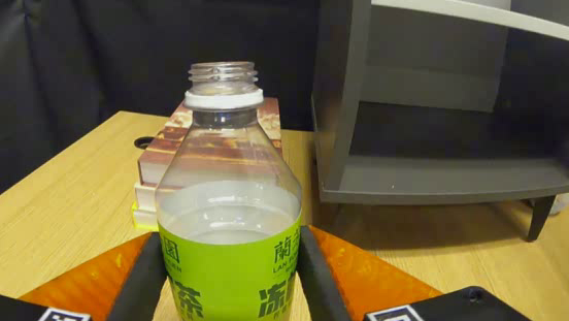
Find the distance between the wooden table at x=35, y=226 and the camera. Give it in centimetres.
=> approx. 37 cm
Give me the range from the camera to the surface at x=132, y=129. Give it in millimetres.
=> approx. 681 mm
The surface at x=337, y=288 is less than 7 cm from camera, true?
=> no
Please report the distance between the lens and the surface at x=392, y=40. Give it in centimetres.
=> approx. 49 cm
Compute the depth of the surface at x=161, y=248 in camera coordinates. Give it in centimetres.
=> approx. 14 cm
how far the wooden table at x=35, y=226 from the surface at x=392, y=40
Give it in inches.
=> approx. 25 in
